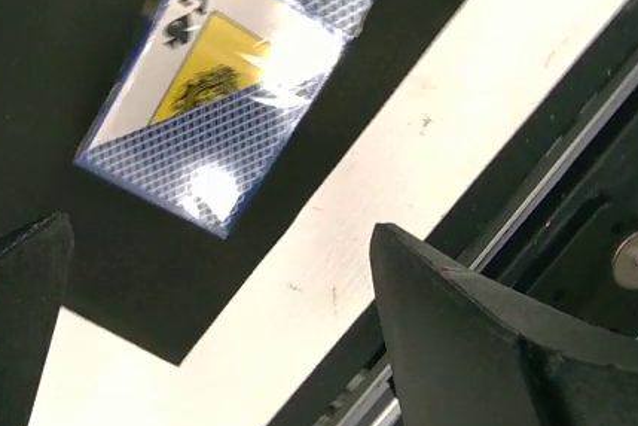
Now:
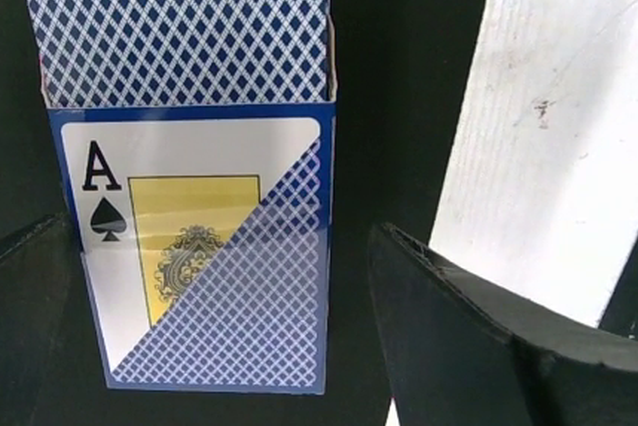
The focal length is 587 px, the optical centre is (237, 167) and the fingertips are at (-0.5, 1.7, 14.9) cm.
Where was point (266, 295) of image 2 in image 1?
[231, 145]
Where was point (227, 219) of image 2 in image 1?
[249, 74]
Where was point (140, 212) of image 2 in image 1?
[202, 38]
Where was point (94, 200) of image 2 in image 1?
[180, 12]
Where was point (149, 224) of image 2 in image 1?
[201, 50]
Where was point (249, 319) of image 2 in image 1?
[208, 157]
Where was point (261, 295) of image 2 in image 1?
[228, 143]
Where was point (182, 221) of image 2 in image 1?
[222, 59]
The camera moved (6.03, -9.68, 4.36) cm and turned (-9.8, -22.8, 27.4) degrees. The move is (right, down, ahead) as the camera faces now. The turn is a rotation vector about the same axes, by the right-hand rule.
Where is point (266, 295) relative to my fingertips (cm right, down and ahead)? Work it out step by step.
In image 1: (231, 145)
Lens distortion: small
Corrected for the turn = (231, 145) rotated by (9.8, 22.8, -27.4) degrees = (434, -13)
Shift in y = -13 − 295 = -308 px
Pixels from centre = -13 − 167 = -180 px
Depth = (focal length × move down − pixels from centre × move ahead) ÷ shift = (587 × (-9.68) − (-180) × 4.36) ÷ (-308) = (-5682.16 − (-784.8)) ÷ (-308) = -4897.36 ÷ (-308) = 15.9 cm
Right of the camera = (x − centre x) × depth ÷ focal length = (266 − 237) × 15.9 ÷ 587 = 0.8 cm
Down from the camera = (y − centre y) × depth ÷ focal length = (295 − 167) × 15.9 ÷ 587 = 3.5 cm
Offset = (right, down, depth) − fingertips = (0.8, 3.5, 15.9) − (-0.5, 1.7, 14.9) = (1.3, 1.8, 1.0) cm
Would the fingertips close on that exact spot? no
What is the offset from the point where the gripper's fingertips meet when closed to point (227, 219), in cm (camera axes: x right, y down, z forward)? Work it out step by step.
In image 1: (249, 74)
Lens distortion: small
Corrected for the turn = (249, 74) rotated by (9.8, 22.8, -27.4) degrees = (416, -96)
Shift in y = -96 − 219 = -315 px
Pixels from centre = -96 − 167 = -263 px
Depth = (focal length × move down − pixels from centre × move ahead) ÷ shift = (587 × (-9.68) − (-263) × 4.36) ÷ (-315) = (-5682.16 − (-1146.68)) ÷ (-315) = -4535.48 ÷ (-315) = 14.4 cm
Right of the camera = (x − centre x) × depth ÷ focal length = (227 − 237) × 14.4 ÷ 587 = -0.2 cm
Down from the camera = (y − centre y) × depth ÷ focal length = (219 − 167) × 14.4 ÷ 587 = 1.3 cm
Offset = (right, down, depth) − fingertips = (-0.2, 1.3, 14.4) − (-0.5, 1.7, 14.9) = (0.3, -0.4, -0.5) cm
Would the fingertips close on that exact spot? yes
